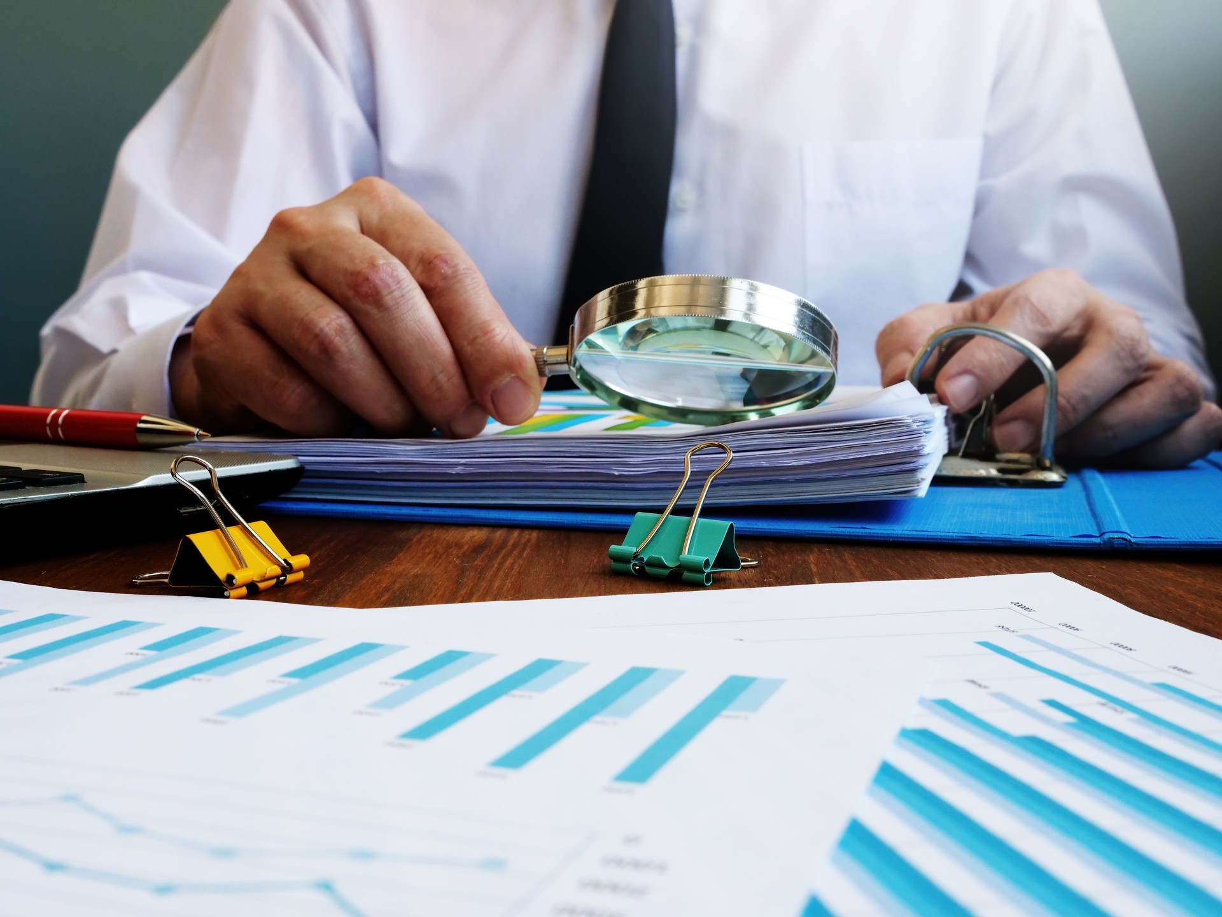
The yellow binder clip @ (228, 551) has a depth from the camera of 26.0 centimeters.
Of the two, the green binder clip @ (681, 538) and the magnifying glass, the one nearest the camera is the green binder clip.
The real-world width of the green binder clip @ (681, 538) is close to 2.2 centimeters.
